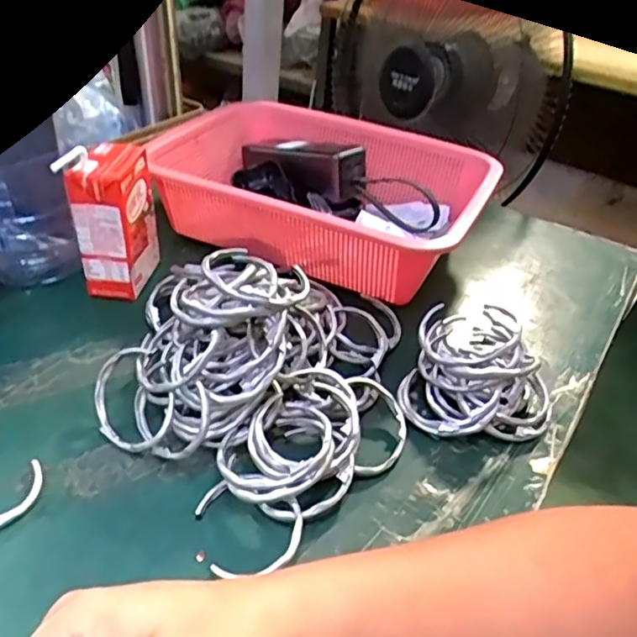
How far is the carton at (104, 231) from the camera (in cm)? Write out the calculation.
Opposite edges: (99, 144), (127, 300)
Physical size: about 12.8 cm
Apparent size = sqrt((127 - 99)^2 + (300 - 144)^2) = 158 px
Focal length: about 610 px
Depth = focal length * physical size / apparent size = 610 * 12.8 / 158 = 49.4 cm
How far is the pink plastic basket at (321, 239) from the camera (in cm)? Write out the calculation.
Opposite edges: (145, 147), (467, 234)
Physical size: about 32.3 cm
Apparent size = sqrt((467 - 145)^2 + (234 - 147)^2) = 334 px
Depth = focal length * physical size / apparent size = 610 * 32.3 / 334 = 59.0 cm
